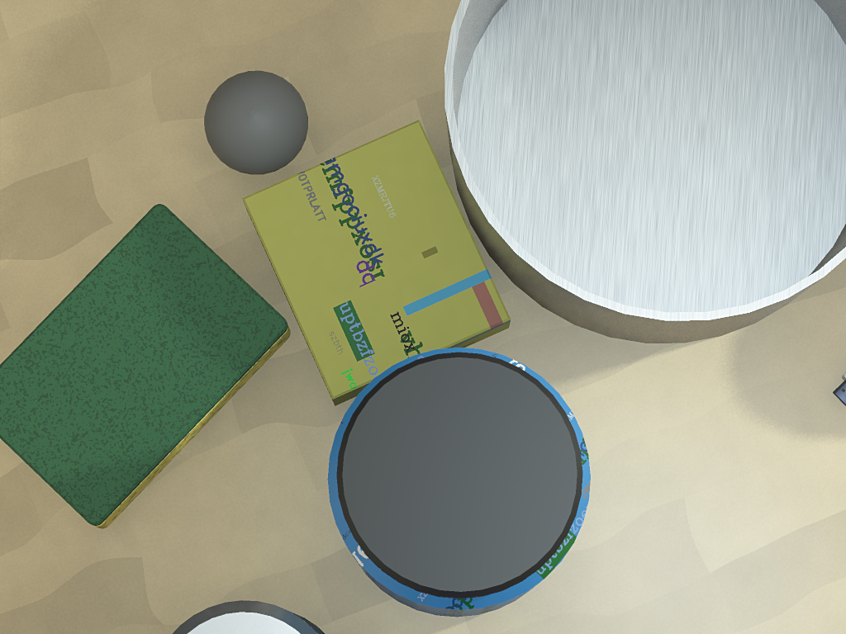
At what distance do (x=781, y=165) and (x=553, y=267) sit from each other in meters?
0.097

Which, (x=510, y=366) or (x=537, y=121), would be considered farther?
(x=537, y=121)

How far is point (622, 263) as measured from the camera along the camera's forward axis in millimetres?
1136

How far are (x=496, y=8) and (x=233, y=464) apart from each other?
20.3cm

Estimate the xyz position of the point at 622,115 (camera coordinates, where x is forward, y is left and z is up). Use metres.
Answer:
(1.143, -0.077, 0.078)

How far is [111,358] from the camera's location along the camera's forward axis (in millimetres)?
1106

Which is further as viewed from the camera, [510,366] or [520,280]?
[520,280]

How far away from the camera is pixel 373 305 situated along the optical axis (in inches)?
43.65

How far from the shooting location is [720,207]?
3.734 ft

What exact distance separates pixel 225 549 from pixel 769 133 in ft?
0.868

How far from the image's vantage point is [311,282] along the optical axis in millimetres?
1110

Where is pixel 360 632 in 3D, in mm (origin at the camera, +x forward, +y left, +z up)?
(1123, 24, -120)

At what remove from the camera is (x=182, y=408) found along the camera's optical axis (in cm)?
110.4

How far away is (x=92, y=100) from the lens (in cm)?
114.8

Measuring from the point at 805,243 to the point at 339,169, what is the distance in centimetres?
18.2

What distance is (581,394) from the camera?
3.719 ft

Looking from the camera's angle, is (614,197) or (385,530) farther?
(614,197)

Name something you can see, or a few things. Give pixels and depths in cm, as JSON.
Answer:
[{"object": "sponge", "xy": [133, 366], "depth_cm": 110.6}, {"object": "ball", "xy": [256, 122], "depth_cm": 110.7}]
